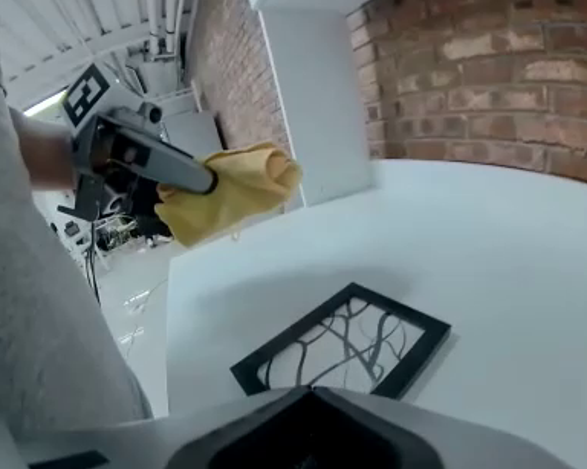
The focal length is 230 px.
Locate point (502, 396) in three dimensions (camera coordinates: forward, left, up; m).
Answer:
(0.095, -0.142, -0.106)

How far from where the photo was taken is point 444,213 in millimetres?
389

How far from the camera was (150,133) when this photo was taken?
0.23 meters

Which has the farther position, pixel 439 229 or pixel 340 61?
pixel 340 61

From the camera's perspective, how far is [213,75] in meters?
1.96

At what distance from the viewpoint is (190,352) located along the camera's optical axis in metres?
0.21

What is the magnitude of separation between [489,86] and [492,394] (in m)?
0.56

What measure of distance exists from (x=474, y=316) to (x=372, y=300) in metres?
0.10

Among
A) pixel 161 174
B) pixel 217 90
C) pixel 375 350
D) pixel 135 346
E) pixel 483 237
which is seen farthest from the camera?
pixel 217 90

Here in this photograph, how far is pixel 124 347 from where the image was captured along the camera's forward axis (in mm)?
1568

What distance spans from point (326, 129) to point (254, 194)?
45.1 cm

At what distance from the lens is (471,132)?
0.42 metres

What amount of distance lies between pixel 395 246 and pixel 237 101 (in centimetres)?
179.4

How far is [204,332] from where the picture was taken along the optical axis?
0.24 m

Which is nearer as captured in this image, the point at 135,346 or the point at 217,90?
the point at 135,346

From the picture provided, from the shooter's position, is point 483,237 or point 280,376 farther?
point 483,237

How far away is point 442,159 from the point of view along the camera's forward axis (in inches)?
20.33

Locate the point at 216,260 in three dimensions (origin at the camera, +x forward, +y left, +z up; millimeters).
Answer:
(421, 145, -46)

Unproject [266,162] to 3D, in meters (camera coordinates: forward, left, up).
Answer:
(0.196, 0.023, 0.062)

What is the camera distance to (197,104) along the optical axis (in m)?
2.61

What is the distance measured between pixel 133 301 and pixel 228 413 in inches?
110.29

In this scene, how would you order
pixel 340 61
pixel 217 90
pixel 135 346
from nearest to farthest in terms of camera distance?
pixel 340 61, pixel 135 346, pixel 217 90

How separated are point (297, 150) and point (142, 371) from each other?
173.8cm
